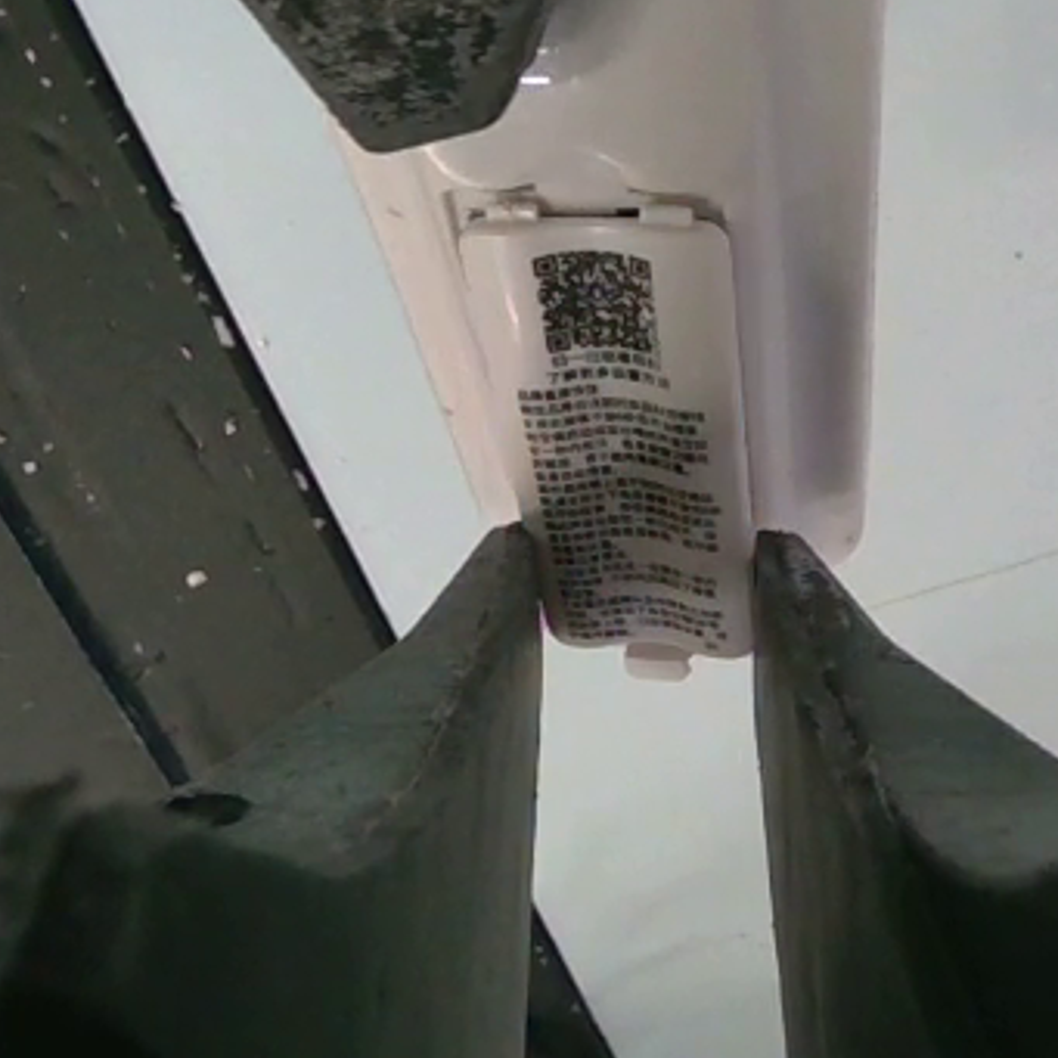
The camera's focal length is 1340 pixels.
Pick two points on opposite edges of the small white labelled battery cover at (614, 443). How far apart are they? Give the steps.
Actual span ≈ 2.3 cm
Edges: (503, 452), (741, 434)
Span in pixels = sqrt((741 - 503)^2 + (452 - 434)^2) = 239 px
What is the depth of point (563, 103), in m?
0.105
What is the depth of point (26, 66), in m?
0.249
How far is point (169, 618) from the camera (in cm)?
29.5
